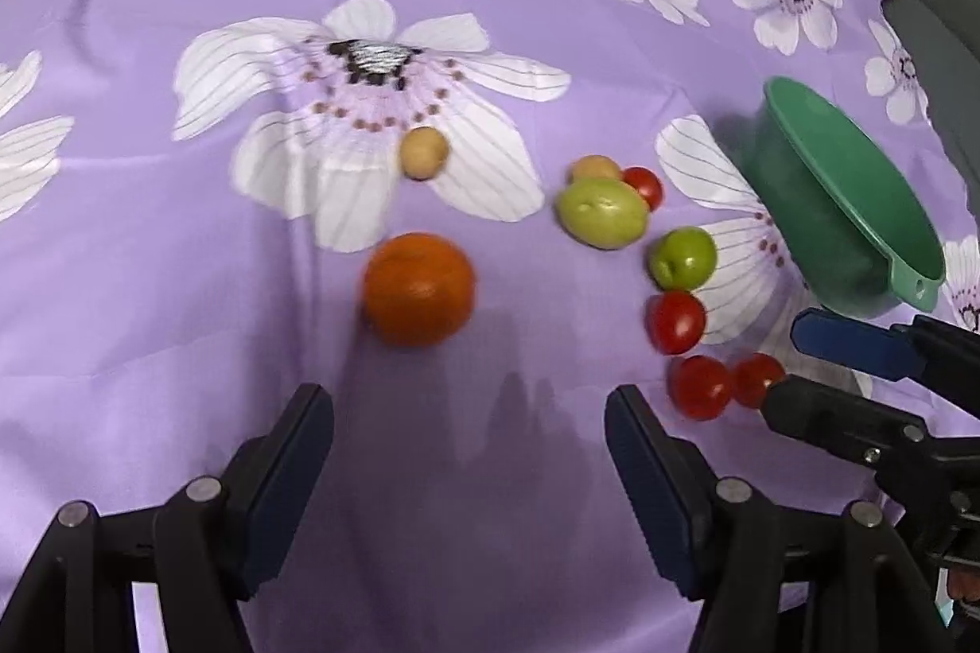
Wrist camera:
Query: If the goal is to get the red tomato at <701, 385> nearer the photo's vertical midline, should I tap its right or left side?
Result: Right.
Query: To put the green bowl at <860, 238> dead centre, is aiming the camera a bit more to the left the correct fix?
Result: No.
